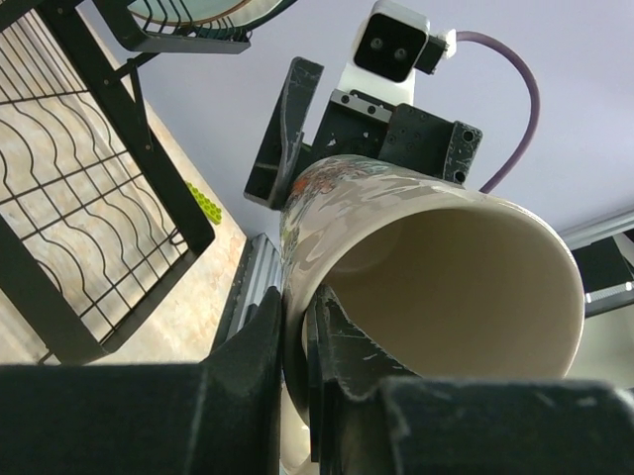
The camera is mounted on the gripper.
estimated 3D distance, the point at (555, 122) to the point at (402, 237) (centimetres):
71.3
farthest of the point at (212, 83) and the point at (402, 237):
point at (212, 83)
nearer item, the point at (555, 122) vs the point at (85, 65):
point at (85, 65)
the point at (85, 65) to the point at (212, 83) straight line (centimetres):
25.5
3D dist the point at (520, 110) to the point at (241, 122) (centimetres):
50.4
